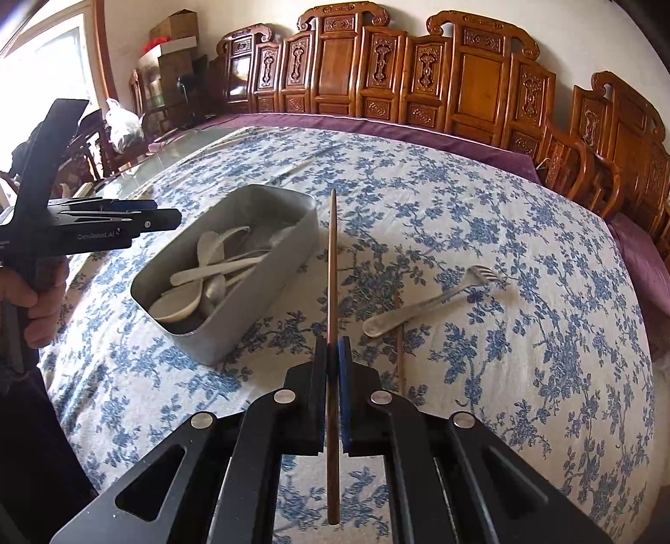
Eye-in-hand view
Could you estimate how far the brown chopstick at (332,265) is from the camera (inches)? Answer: 6.2 in from the camera.
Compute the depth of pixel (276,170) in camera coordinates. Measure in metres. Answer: Close to 0.470 m.
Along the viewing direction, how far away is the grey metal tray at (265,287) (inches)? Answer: Roughly 9.4 in from the viewpoint.
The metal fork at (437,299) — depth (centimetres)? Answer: Estimated at 24.7 cm.
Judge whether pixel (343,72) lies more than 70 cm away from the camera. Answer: Yep
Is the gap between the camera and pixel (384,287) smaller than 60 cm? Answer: Yep
